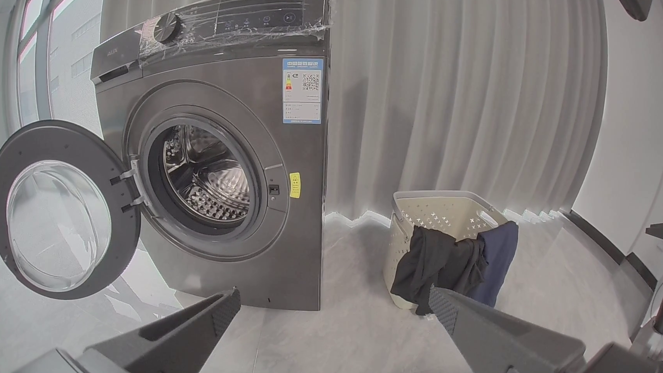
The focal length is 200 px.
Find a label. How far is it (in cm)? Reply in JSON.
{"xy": [301, 91], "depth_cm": 31.8}
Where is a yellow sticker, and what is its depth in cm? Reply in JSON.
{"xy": [294, 185], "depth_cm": 39.5}
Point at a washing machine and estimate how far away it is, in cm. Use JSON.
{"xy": [306, 150], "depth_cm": 36.4}
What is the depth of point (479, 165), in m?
0.982
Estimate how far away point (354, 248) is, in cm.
92.9
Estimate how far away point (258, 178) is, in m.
0.403
